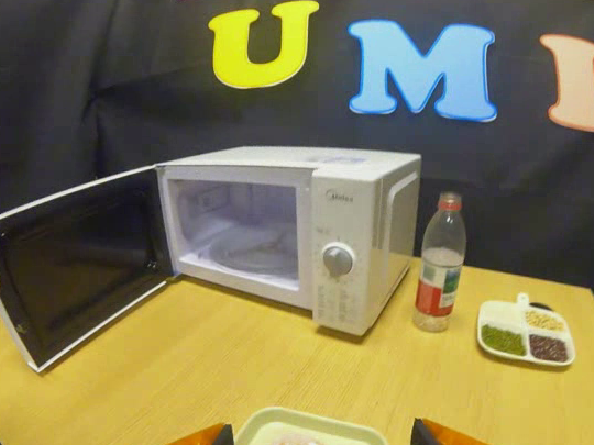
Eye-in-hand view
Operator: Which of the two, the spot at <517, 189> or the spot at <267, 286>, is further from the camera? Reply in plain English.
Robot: The spot at <517, 189>, by depth.
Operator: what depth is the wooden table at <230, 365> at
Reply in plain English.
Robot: It's about 40.7cm away.
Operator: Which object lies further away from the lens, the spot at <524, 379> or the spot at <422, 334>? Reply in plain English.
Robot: The spot at <422, 334> lies farther out.
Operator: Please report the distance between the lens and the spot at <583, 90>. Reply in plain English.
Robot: 58.0cm from the camera.
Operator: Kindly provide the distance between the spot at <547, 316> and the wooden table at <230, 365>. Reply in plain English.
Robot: roughly 51.1cm
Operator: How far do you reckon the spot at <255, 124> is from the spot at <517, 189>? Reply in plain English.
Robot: Close to 68.5cm.
